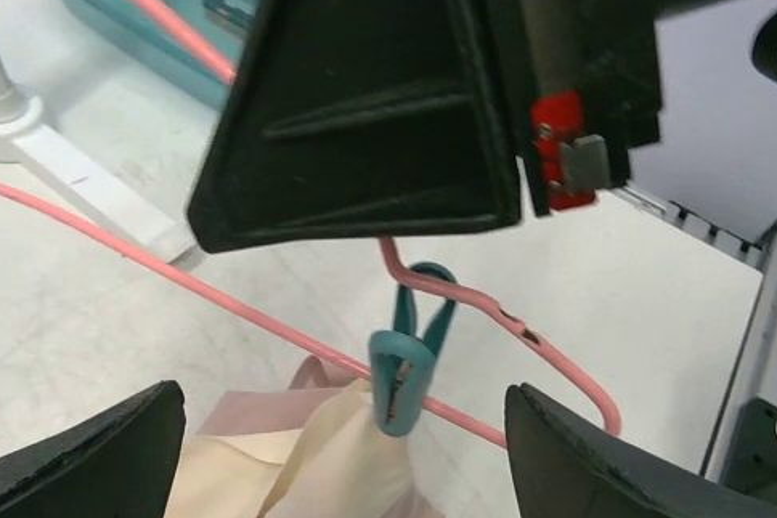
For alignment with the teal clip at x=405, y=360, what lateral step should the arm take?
15 millimetres right

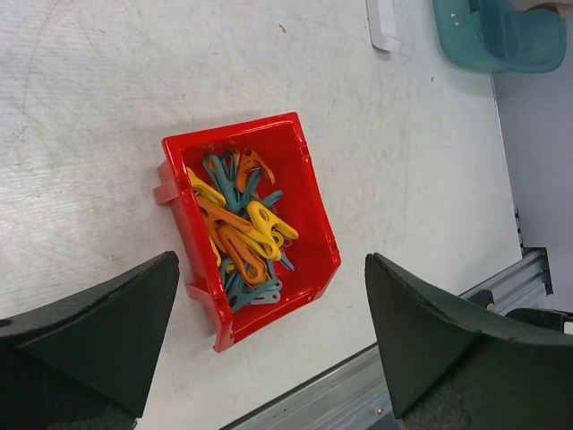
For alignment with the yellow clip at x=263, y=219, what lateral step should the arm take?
16 millimetres left

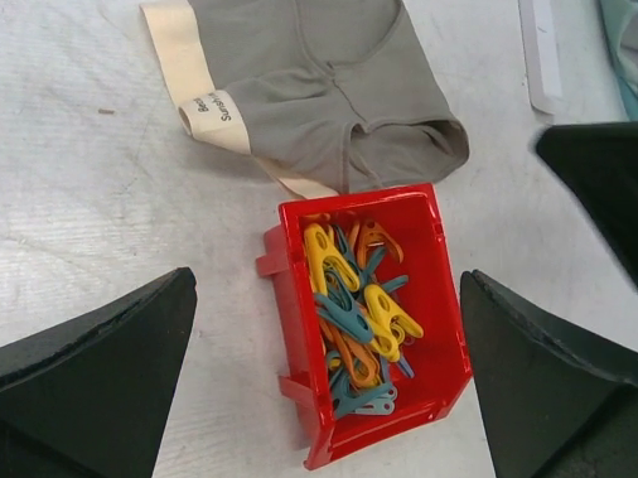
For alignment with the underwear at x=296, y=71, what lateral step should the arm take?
39 millimetres left

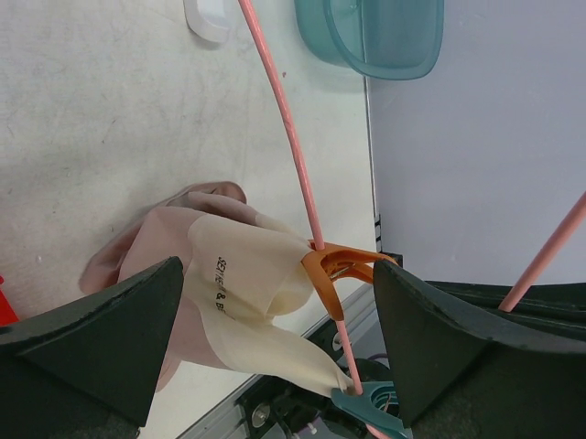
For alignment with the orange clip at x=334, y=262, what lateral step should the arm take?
25 millimetres right

